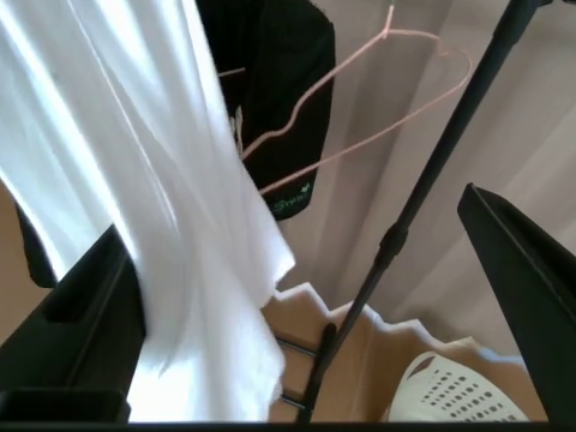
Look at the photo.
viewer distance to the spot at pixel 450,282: 1.090 m.
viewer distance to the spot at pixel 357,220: 0.991 m.
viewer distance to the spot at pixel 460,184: 0.826 m.
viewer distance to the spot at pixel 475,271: 1.017 m.
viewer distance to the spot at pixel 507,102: 0.664 m.
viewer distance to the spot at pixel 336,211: 1.022 m.
